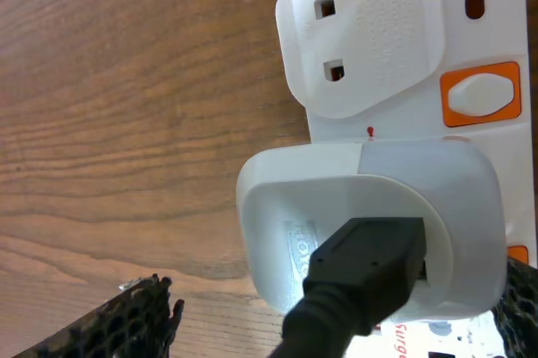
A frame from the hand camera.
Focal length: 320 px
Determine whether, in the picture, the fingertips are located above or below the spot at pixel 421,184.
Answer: below
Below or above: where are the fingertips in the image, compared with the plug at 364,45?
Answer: below
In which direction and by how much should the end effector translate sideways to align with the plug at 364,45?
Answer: right: 0.5 inches
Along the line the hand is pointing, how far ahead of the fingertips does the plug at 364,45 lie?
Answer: 1.0 inches
